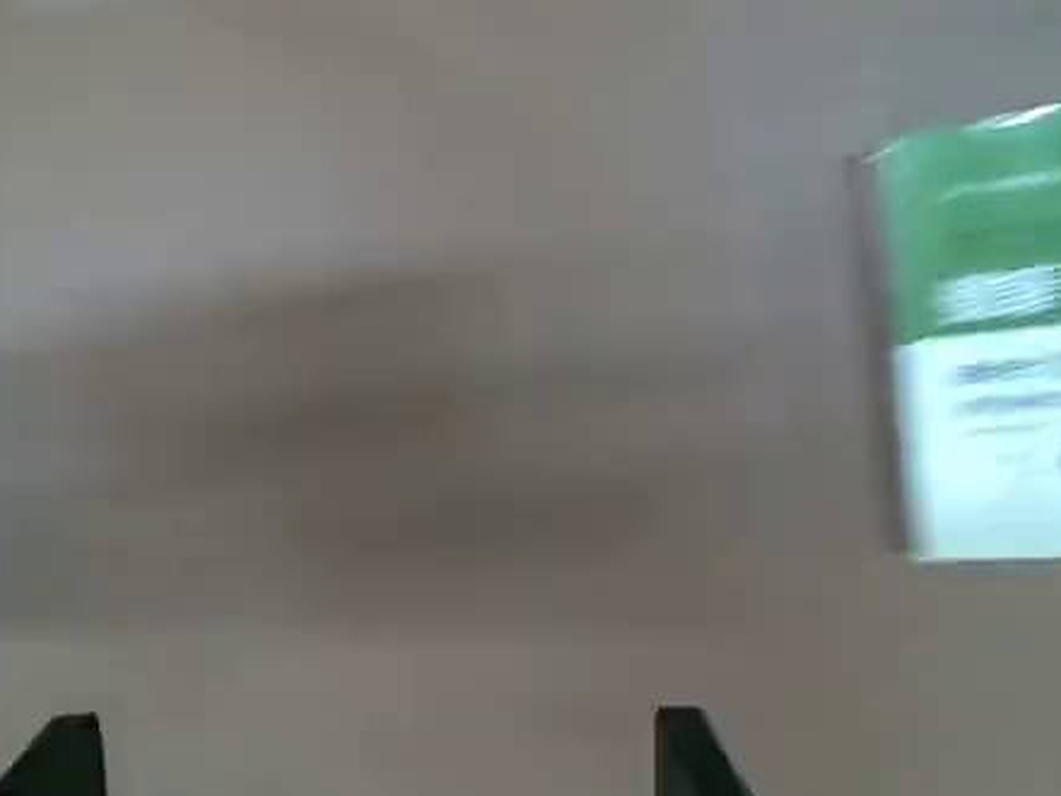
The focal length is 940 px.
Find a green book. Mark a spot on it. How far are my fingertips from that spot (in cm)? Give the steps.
Where the fingertips would meet: at (388, 715), depth ~ 15.6 cm
Green book: at (1052, 317), depth ~ 48.9 cm
Forward = object depth - fingertip depth = 48.9 - 15.6 = 33.3 cm
Right of the fingertips ~ 33.2 cm
Down from the fingertips ~ -9.2 cm
Total distance = sqrt(forward**2 + right**2 + down**2) = sqrt(33.3**2 + 33.2**2 + (-9.2)**2) = 47.9 cm
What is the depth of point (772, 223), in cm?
56.9
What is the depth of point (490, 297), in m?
0.637
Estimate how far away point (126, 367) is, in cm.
74.7
